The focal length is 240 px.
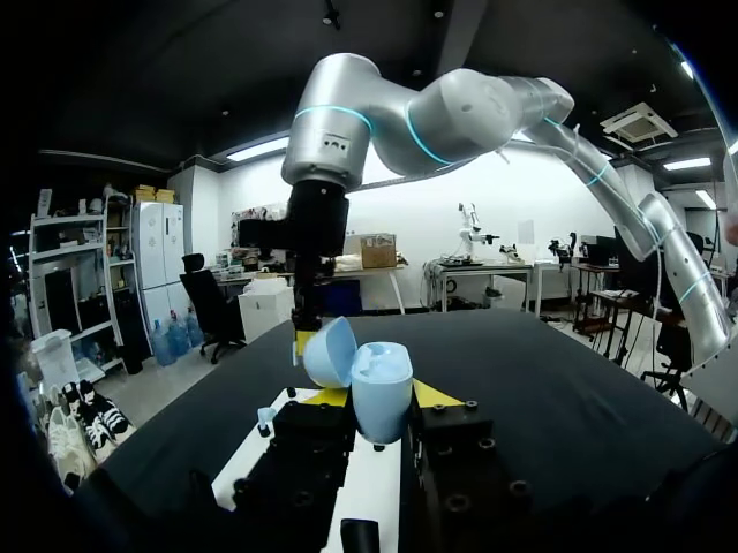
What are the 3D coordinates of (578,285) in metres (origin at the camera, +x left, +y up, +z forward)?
(-2.972, 0.078, 2.907)

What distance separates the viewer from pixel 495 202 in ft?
9.468

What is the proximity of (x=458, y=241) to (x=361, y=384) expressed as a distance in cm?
311.6

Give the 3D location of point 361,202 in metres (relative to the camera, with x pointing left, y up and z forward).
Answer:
(0.318, 1.143, 3.008)

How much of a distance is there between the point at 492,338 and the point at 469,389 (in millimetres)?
198

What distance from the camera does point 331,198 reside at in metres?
0.233

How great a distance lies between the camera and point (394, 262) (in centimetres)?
244.6

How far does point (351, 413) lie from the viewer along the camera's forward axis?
0.097 m

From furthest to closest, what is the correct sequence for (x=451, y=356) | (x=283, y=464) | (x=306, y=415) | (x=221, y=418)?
(x=451, y=356) → (x=221, y=418) → (x=306, y=415) → (x=283, y=464)

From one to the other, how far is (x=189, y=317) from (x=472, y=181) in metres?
4.012

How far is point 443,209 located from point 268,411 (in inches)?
122.43

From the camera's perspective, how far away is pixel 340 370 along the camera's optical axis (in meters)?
0.100

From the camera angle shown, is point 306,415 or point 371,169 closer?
point 306,415

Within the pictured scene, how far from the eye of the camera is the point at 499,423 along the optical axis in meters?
0.213

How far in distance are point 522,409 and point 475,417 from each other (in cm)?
22.2

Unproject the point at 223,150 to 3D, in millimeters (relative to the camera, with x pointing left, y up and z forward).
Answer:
(2356, 2027, 2501)

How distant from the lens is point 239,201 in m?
3.101

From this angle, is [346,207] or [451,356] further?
[451,356]

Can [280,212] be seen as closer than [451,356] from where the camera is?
No

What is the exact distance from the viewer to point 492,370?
0.329m

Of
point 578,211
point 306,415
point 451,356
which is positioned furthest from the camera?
point 578,211

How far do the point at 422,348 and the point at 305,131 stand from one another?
390 mm

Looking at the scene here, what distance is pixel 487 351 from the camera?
39.6 centimetres
